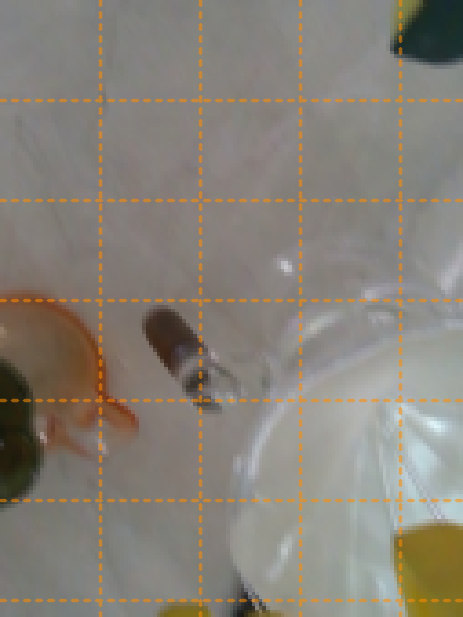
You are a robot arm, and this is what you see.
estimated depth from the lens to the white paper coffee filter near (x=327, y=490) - 12.9 cm.
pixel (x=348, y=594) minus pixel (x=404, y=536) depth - 4.2 cm.
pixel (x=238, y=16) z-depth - 27.8 cm.
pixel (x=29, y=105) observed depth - 29.9 cm.
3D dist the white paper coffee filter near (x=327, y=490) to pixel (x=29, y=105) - 27.8 cm.
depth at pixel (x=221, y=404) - 21.2 cm.
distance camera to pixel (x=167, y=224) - 30.6 cm.
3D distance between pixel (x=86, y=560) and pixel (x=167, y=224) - 24.2 cm.
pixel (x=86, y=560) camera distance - 36.0 cm.
